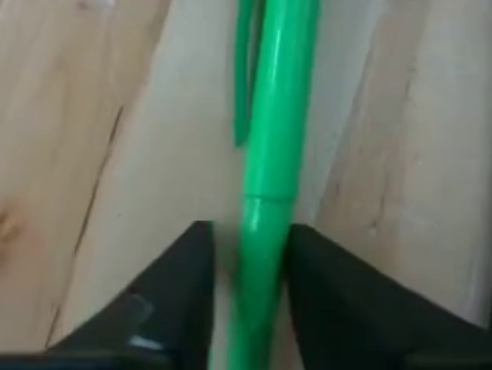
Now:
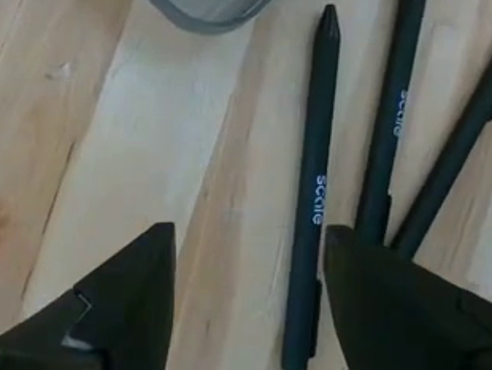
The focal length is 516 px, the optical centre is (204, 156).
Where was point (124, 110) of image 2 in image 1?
[200, 54]
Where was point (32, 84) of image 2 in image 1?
[58, 19]
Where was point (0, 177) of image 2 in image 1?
[13, 162]
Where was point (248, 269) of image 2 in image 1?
hidden
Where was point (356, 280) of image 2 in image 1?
on the gripper
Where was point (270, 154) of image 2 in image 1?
[449, 123]
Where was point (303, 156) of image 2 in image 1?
out of view
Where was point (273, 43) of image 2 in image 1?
out of view
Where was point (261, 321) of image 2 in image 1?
out of view
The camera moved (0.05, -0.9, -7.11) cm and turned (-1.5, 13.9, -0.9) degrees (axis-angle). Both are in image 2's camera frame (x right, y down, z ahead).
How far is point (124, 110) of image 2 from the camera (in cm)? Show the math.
Same point in image 1: (200, 54)
Lens distortion: small
With the camera's turn undone = (200, 54) rotated by (1.5, -13.9, 0.9) degrees = (73, 35)
Disparity in y = 35 - 110 = -75 px
Pixels from centre = 35 - 156 = -121 px
Depth = (focal length * move down - pixels from centre * move ahead) / disparity = (516 * (-0.9) - (-121) * (-7.11)) / (-75) = (-464.4 - 860.31) / (-75) = -1324.71 / (-75) = 17.7 cm
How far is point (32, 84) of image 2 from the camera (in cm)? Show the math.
Same point in image 1: (58, 19)
Lens distortion: small
With the camera's turn undone = (58, 19) rotated by (1.5, -13.9, 0.9) degrees = (-90, -15)
Disparity in x = -90 - 32 = -122 px
Pixels from centre = -90 - 204 = -294 px
Depth = (focal length * move right - pixels from centre * move ahead) / disparity = (516 * 0.05 - (-294) * (-7.11)) / (-122) = (25.8 - 2090.34) / (-122) = -2064.54 / (-122) = 16.9 cm
